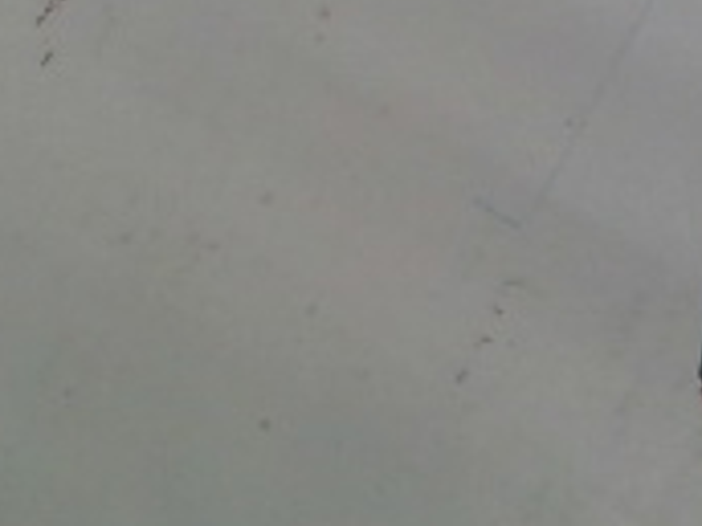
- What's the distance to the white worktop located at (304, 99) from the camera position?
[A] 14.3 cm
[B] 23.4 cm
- B
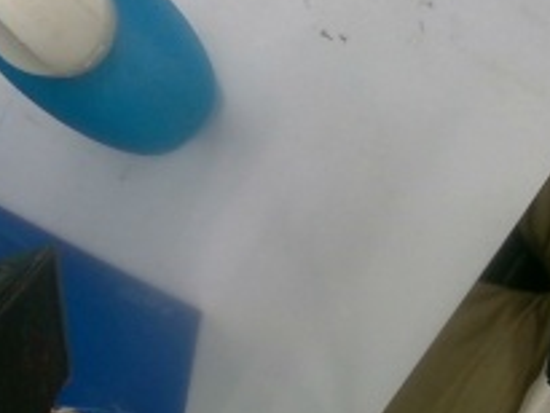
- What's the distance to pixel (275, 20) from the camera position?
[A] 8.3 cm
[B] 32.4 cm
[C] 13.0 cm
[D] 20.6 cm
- B
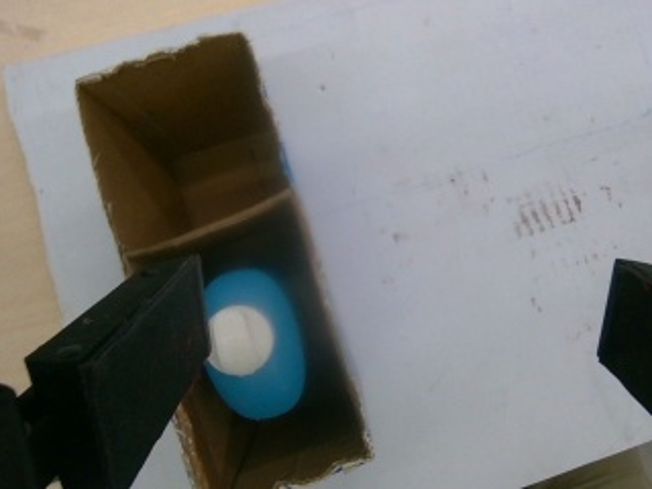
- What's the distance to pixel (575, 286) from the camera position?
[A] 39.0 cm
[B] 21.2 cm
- A
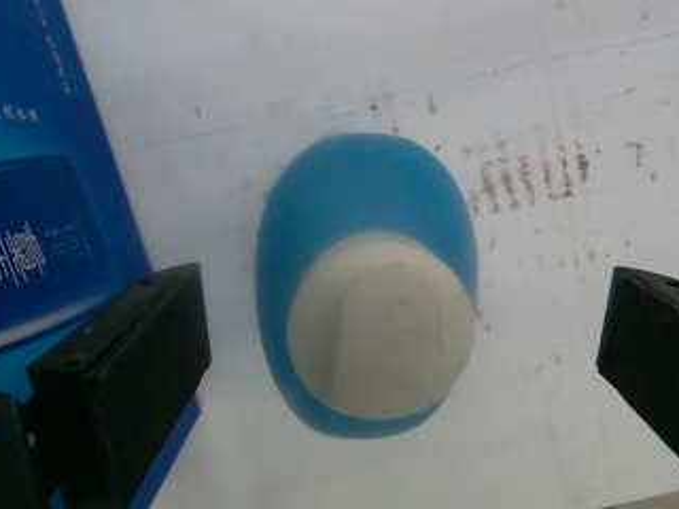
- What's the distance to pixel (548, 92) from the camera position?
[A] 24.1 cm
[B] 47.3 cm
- A
